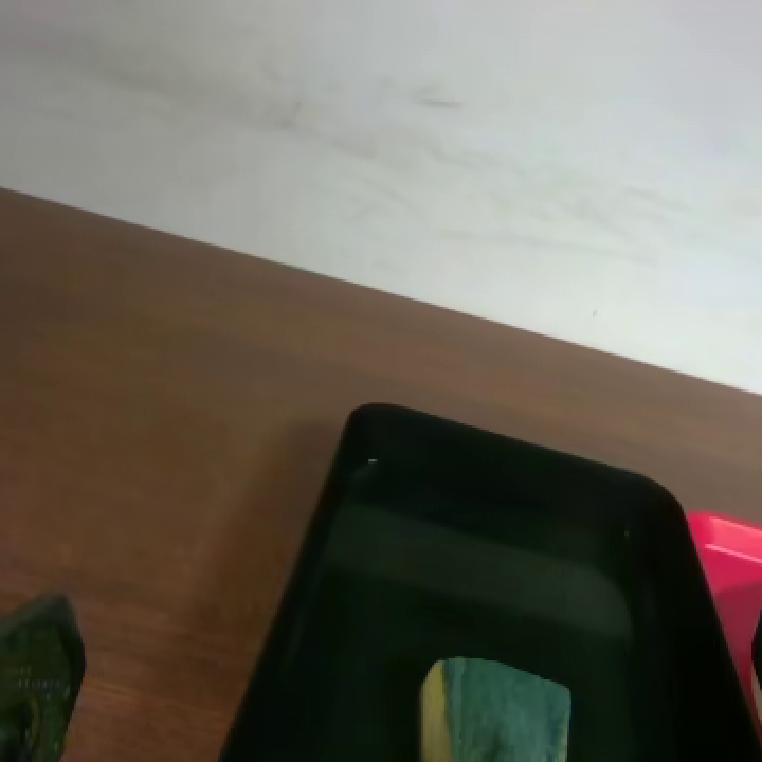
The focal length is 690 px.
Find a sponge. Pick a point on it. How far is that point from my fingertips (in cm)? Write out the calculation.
Where the fingertips would meet: pixel (415, 625), depth ≈ 9.5 cm
Sponge: pixel (496, 710), depth ≈ 24.7 cm
Forward = object depth − fingertip depth = 24.7 − 9.5 = 15.2 cm
Right of the fingertips ≈ 2.8 cm
Down from the fingertips ≈ 8.5 cm
Distance = √(forward² + right² + down²) = √(15.2² + 2.8² + 8.5²) = 17.6 cm
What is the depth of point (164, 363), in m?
0.436
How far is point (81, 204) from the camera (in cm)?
59.9
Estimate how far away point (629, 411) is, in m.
0.546
